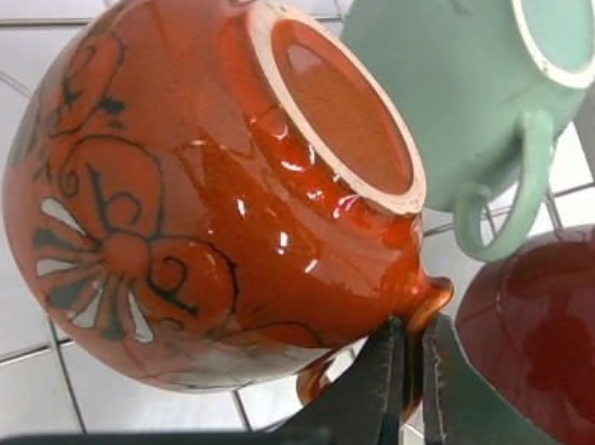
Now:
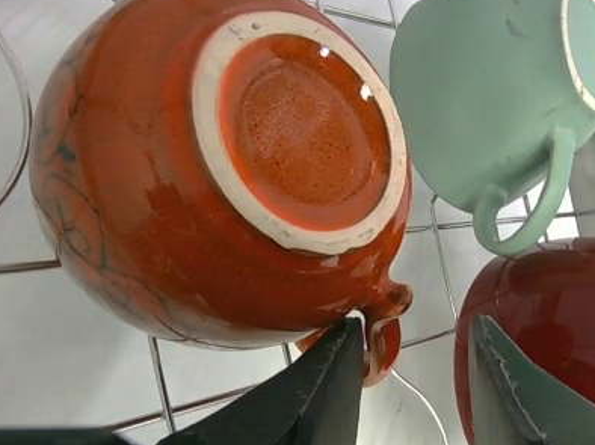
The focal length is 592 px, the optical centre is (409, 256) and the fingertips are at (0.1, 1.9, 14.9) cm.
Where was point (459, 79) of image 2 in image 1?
[408, 74]
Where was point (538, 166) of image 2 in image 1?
[514, 158]
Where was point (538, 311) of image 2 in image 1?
[546, 315]
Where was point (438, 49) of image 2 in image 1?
[383, 41]
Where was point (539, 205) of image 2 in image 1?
[517, 204]
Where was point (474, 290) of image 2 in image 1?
[469, 298]
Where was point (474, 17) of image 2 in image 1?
out of view
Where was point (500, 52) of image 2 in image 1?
[447, 35]
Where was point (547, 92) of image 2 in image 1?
[505, 75]
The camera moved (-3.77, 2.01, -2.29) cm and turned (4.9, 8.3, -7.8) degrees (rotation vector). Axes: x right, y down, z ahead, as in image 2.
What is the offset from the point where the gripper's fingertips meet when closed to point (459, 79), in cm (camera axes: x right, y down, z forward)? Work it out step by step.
Same point in image 1: (408, 74)
Lens distortion: small
Without the rotation = (408, 74) rotated by (-4.9, -8.3, 7.8) degrees = (344, 123)
Shift in x = 344 − 459 = -115 px
Pixels from centre = 344 − 409 = -65 px
Depth = (focal length × move right − pixels from centre × move ahead) ÷ shift = (592 × (-3.77) − (-65) × (-2.29)) ÷ (-115) = (-2231.84 − 148.85) ÷ (-115) = -2380.69 ÷ (-115) = 20.7 cm
Right of the camera = (x − centre x) × depth ÷ focal length = (459 − 409) × 20.7 ÷ 592 = 1.7 cm
Down from the camera = (y − centre y) × depth ÷ focal length = (79 − 256) × 20.7 ÷ 592 = -6.2 cm
Offset = (right, down, depth) − fingertips = (1.7, -6.2, 20.7) − (0.1, 1.9, 14.9) = (1.6, -8.1, 5.8) cm
Would closing now pinch that exact spot? no
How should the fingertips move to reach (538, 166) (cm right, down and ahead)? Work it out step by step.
Same point in image 1: (514, 158)
Lens distortion: small
Without the rotation = (514, 158) rotated by (-4.9, -8.3, 7.8) degrees = (435, 219)
Shift in x = 435 − 538 = -103 px
Pixels from centre = 435 − 409 = 26 px
Depth = (focal length × move right − pixels from centre × move ahead) ÷ shift = (592 × (-3.77) − 26 × (-2.29)) ÷ (-103) = (-2231.84 − (-59.54)) ÷ (-103) = -2172.3 ÷ (-103) = 21.1 cm
Right of the camera = (x − centre x) × depth ÷ focal length = (538 − 409) × 21.1 ÷ 592 = 4.6 cm
Down from the camera = (y − centre y) × depth ÷ focal length = (166 − 256) × 21.1 ÷ 592 = -3.2 cm
Offset = (right, down, depth) − fingertips = (4.6, -3.2, 21.1) − (0.1, 1.9, 14.9) = (4.5, -5.1, 6.2) cm
Would closing now pinch that exact spot? no
